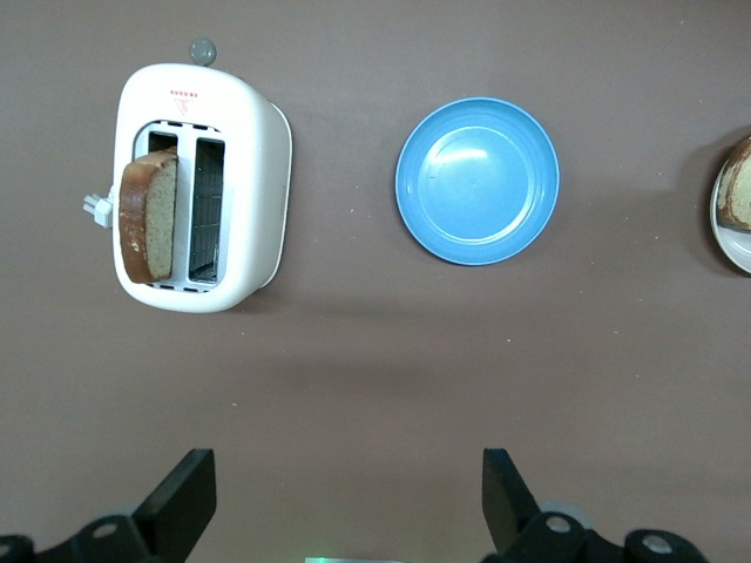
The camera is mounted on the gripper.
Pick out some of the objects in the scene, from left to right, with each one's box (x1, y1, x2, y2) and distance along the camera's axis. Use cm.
white toaster: [84, 63, 292, 312]; 39.6 cm
bread slice: [119, 147, 177, 284]; 34.6 cm
blue plate: [395, 97, 560, 265]; 56.2 cm

